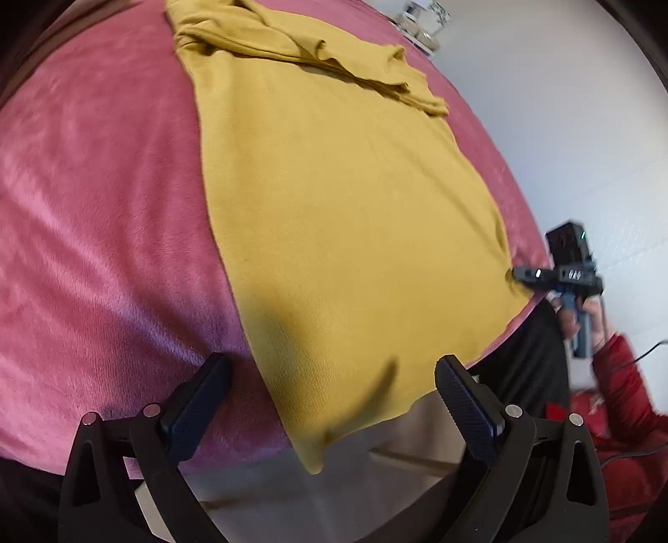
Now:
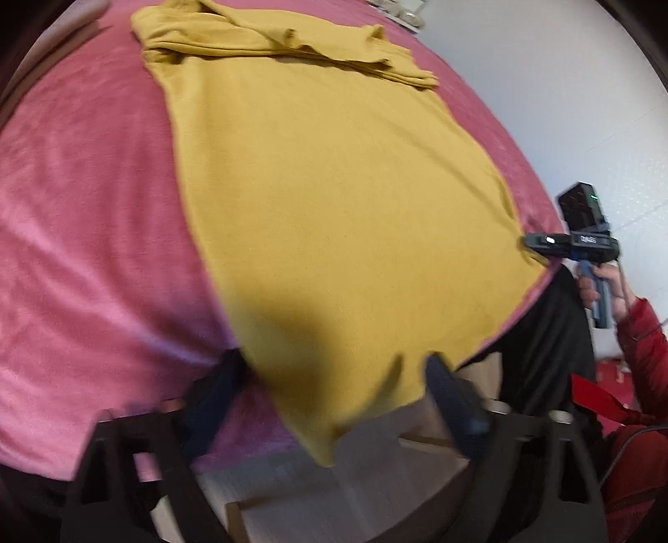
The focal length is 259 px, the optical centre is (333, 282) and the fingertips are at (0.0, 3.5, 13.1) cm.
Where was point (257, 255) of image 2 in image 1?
[271, 265]
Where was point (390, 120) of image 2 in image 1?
[403, 144]
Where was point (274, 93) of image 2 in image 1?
[299, 103]
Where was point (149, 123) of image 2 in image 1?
[175, 112]
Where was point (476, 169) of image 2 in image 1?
[476, 200]
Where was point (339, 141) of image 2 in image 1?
[356, 160]
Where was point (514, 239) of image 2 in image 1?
[504, 270]
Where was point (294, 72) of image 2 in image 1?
[318, 84]
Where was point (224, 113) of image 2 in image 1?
[252, 116]
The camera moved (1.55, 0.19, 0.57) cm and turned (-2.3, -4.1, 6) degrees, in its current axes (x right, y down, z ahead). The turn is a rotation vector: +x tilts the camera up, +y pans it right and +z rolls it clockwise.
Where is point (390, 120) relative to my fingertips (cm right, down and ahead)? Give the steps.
Same point in image 1: (403, 144)
Lens distortion: too large to triangulate
Depth by eye ≈ 20.8 cm
Right of the camera ≈ 5.5 cm
Down from the camera ≈ -15.5 cm
From the fingertips = (right, down, depth) - fingertips = (5.5, -15.5, 20.8) - (0.0, 3.5, 13.1) = (5.5, -19.0, 7.7) cm
Between the fingers? no
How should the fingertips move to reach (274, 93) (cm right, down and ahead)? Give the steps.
Same point in image 1: (299, 103)
Lens distortion: too large to triangulate
Depth by eye ≈ 15.4 cm
Right of the camera ≈ -4.5 cm
Down from the camera ≈ -14.3 cm
From the fingertips = (right, down, depth) - fingertips = (-4.5, -14.3, 15.4) - (0.0, 3.5, 13.1) = (-4.5, -17.8, 2.3) cm
Between the fingers? no
